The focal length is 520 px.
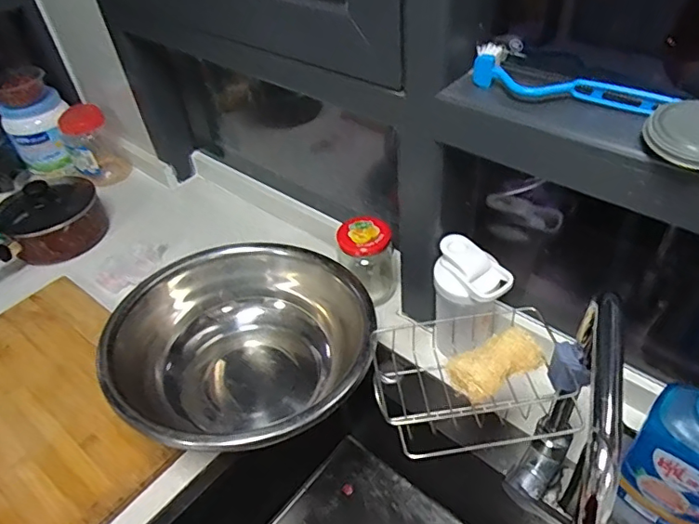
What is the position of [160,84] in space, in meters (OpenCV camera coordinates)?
(-0.365, -0.346, 1.026)

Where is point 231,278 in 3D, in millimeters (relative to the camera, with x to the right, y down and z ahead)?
(-179, 24, 807)

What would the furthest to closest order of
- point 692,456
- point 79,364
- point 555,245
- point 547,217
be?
point 555,245, point 79,364, point 547,217, point 692,456

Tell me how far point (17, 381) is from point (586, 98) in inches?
32.66

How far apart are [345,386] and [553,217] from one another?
14.44 inches

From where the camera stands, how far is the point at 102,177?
1147 millimetres

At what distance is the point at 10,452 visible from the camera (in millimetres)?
700

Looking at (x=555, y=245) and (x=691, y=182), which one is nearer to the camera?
(x=691, y=182)

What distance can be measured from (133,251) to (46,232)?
0.493 feet

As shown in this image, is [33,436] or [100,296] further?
[100,296]

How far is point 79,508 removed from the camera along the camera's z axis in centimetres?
63.1

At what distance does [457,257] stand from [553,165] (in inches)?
6.38

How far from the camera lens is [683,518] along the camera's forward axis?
0.524 metres

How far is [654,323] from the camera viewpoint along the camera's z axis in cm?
75.7

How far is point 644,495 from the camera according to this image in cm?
54.8

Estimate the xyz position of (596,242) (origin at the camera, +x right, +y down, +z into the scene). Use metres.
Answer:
(0.412, -0.034, 0.854)

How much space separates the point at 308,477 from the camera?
2.706ft

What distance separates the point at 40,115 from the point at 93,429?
0.725 m

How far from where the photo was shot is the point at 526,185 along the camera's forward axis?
0.860 m

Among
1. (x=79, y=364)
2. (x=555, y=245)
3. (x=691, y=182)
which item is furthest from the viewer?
(x=555, y=245)

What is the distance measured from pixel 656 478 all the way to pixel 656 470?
0.92 inches

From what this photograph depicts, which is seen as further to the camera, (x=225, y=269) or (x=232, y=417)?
(x=225, y=269)

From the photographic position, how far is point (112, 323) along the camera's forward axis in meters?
0.689
